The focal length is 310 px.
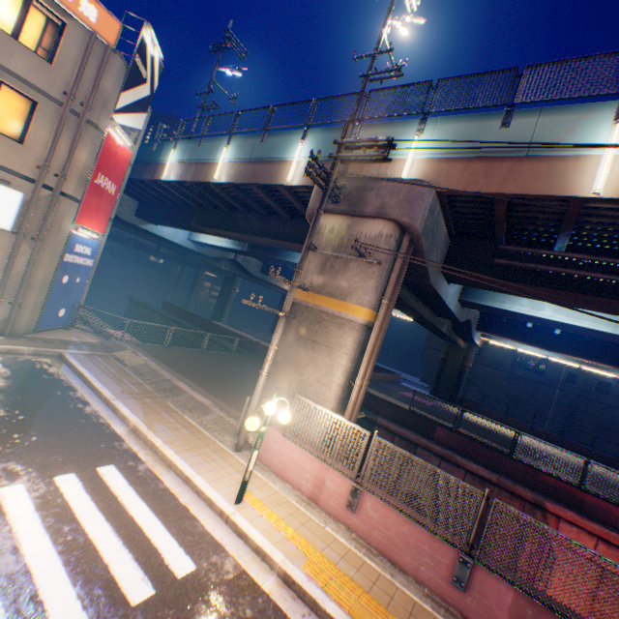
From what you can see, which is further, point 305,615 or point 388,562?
point 388,562

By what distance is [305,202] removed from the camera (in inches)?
597

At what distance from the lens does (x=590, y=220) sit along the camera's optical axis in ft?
29.1

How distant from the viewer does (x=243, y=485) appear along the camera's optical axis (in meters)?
6.64

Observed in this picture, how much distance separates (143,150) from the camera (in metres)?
21.1

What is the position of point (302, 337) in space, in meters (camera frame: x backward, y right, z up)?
(-10.49, -0.25, -0.93)

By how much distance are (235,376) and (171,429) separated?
7.03 m

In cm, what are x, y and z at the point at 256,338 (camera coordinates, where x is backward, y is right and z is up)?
(-3431, -584, -316)

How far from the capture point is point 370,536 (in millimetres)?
6730

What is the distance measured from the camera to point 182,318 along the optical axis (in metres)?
29.1

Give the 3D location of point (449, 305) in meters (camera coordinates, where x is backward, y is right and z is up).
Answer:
(-15.66, 7.07, 0.22)

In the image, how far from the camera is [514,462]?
14141mm

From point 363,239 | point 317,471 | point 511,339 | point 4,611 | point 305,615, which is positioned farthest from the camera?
point 511,339

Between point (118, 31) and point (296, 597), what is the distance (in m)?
18.4

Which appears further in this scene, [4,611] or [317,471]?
[317,471]

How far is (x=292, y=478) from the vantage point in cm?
799

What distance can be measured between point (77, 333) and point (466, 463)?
1960 cm

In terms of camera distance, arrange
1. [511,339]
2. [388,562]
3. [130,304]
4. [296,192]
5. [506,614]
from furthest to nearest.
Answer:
[130,304]
[511,339]
[296,192]
[388,562]
[506,614]

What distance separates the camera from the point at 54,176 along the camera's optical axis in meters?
11.7

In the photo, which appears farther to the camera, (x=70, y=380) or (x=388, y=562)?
(x=70, y=380)

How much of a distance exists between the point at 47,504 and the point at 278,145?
14.2 meters

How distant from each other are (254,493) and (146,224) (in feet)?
90.8

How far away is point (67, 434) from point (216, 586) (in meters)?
5.15
